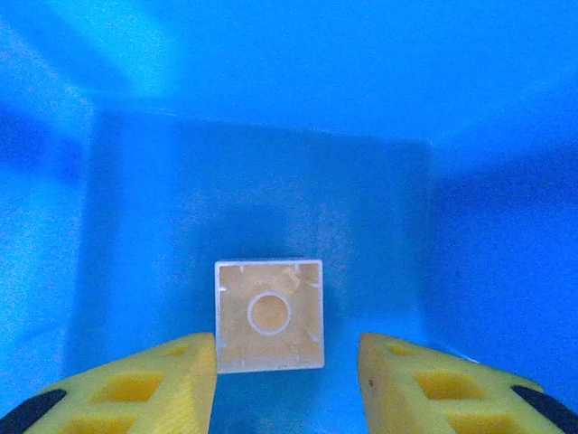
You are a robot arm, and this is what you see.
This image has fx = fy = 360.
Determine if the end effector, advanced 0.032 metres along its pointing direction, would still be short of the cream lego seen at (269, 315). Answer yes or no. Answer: no
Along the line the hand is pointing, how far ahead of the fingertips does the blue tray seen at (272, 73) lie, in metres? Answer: About 0.04 metres, forward only.
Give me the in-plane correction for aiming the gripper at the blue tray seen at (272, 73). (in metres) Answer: Shift 0.00 metres left and 0.07 metres up.
